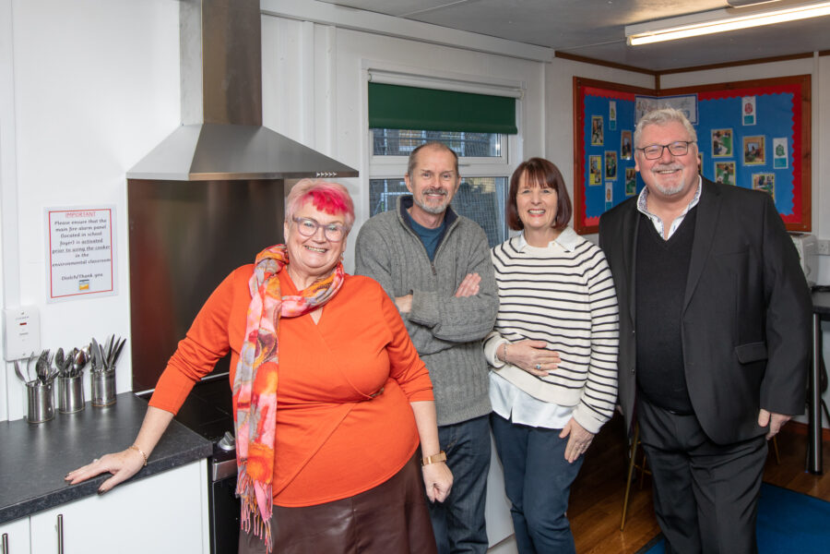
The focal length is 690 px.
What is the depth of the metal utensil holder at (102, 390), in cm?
204.5
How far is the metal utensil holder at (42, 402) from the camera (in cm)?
191.3
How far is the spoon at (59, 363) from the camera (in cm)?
198.3
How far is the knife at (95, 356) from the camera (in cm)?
206.1
